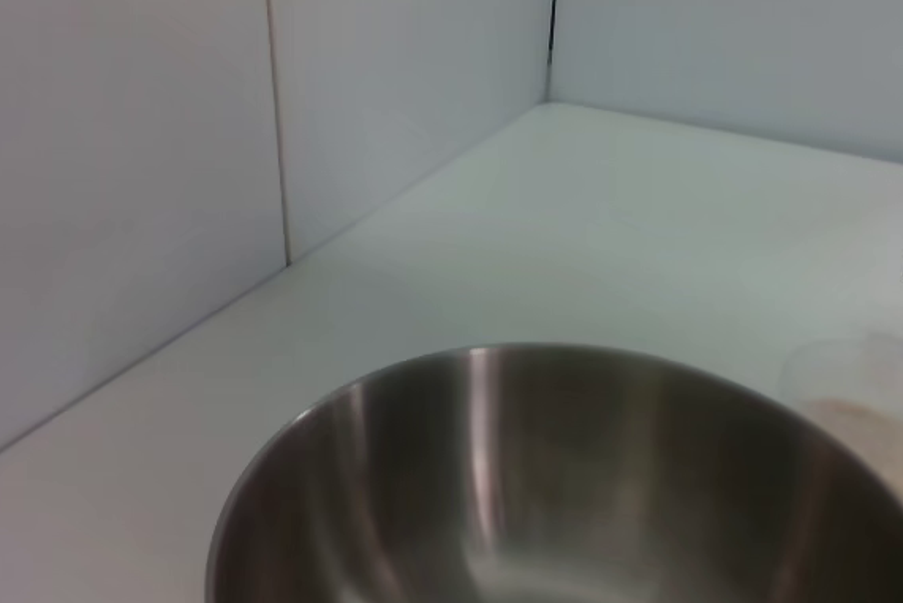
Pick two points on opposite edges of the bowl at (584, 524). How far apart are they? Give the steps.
Real size ≈ 21.7 cm
Opposite edges: (226, 504), (902, 504)
Size in the image = 902 - 226 = 676 px
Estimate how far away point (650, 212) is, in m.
0.70
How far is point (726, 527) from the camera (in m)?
0.37
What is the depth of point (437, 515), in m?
0.39
